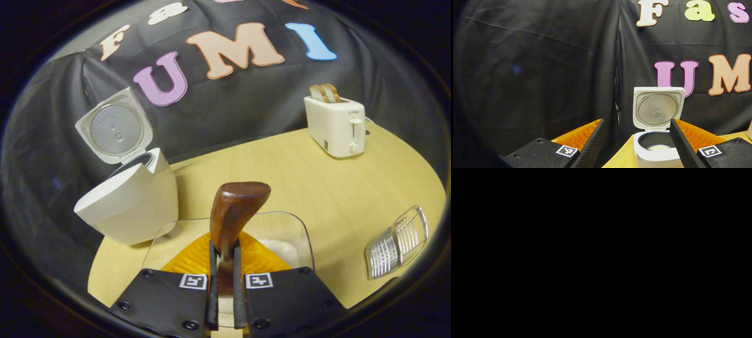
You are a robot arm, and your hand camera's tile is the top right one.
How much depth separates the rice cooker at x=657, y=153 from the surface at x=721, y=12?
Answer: Around 160 mm.
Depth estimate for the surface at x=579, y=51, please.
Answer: Around 629 mm.
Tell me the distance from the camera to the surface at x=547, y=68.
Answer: Around 477 mm.
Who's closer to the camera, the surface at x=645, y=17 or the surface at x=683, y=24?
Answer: The surface at x=683, y=24.
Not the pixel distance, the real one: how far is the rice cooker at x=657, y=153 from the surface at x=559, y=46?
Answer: Around 576 mm.
